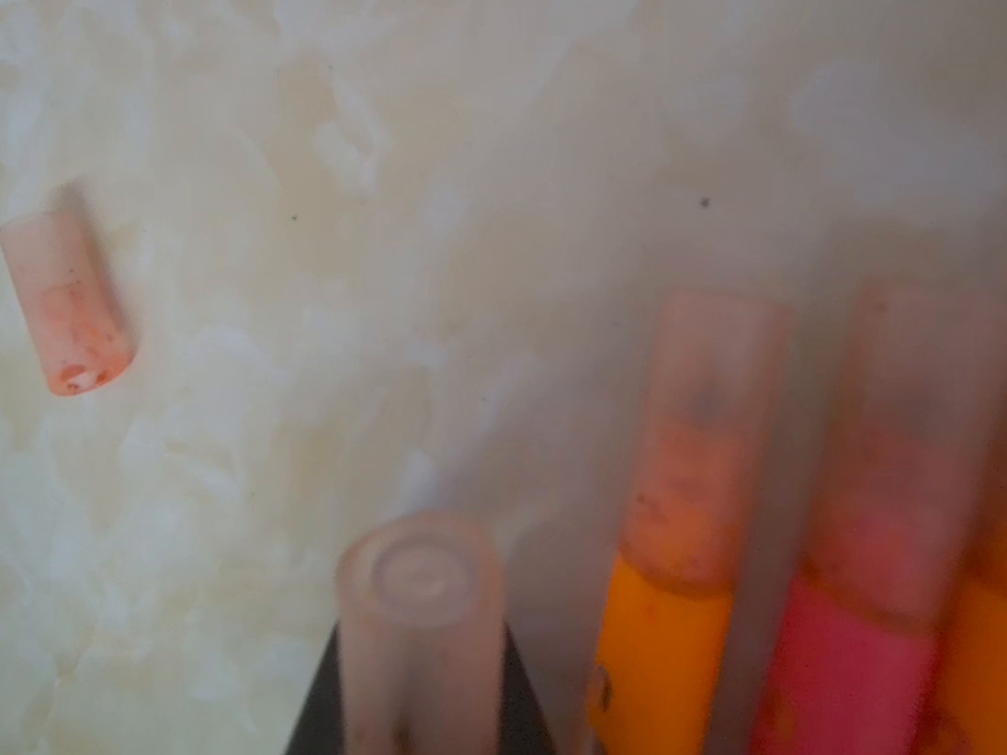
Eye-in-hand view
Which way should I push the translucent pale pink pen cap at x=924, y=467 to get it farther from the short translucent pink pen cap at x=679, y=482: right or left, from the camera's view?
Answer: Right
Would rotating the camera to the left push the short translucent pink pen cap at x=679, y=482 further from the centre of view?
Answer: Yes
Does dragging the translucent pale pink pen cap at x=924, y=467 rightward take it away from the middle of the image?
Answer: Yes
